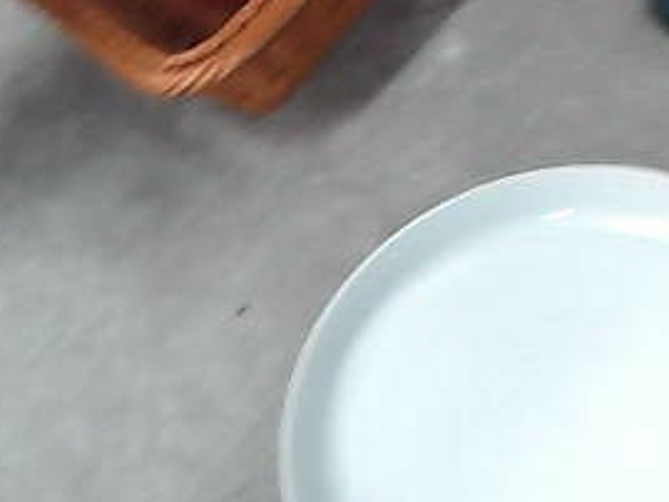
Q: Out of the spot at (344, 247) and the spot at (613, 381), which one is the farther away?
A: spot at (344, 247)
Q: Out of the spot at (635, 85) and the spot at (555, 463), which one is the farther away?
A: spot at (635, 85)
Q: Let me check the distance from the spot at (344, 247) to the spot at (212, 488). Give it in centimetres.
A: 10.6
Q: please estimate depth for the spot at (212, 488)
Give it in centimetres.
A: 40.8
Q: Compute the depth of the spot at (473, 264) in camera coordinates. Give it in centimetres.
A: 40.6
